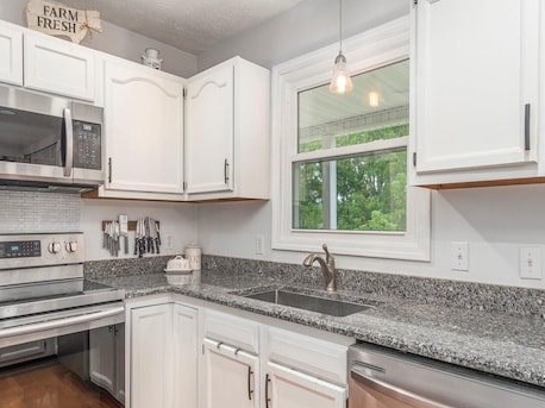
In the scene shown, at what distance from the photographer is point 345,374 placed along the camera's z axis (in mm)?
1262

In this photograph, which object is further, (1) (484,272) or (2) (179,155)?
(2) (179,155)

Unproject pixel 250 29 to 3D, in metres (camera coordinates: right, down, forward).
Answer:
(-0.15, -1.16, 2.55)

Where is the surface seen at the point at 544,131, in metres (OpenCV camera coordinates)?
(0.82, -0.22, 1.18)

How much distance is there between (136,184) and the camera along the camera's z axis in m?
2.19

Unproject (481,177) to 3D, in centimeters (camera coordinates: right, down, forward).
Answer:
(71, -9, 131)

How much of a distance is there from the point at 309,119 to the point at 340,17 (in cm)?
56

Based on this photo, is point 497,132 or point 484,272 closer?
point 497,132

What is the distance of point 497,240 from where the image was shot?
1.52 metres

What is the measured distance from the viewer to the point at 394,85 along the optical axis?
6.31 ft

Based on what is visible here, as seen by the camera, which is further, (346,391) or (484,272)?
(484,272)

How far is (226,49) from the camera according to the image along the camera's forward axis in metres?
2.71

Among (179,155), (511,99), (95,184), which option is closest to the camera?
(511,99)

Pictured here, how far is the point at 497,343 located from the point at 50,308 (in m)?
1.64

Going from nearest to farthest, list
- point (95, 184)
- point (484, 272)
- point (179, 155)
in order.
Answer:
1. point (484, 272)
2. point (95, 184)
3. point (179, 155)

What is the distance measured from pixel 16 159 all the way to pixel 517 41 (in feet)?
6.56

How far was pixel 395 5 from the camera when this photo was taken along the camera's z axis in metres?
1.86

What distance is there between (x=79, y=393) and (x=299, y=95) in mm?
1937

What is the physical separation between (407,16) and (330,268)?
1.25m

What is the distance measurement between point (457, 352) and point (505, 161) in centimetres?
63

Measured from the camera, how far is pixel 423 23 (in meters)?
1.45

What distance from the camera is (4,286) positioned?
71.9 inches

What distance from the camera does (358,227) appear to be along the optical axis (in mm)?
2008
